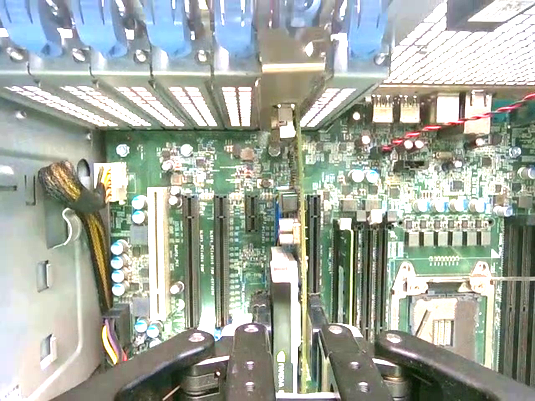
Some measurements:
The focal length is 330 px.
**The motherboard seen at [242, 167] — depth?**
0.221 m

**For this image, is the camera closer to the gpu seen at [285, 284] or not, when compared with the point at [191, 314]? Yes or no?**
Yes

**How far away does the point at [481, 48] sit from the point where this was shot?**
0.140 m

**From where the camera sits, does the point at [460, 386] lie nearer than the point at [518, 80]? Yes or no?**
Yes

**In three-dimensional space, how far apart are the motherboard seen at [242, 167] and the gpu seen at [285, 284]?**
0.108 m

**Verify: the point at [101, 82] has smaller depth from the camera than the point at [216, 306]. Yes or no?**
Yes

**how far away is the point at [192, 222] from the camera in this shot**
0.217 m

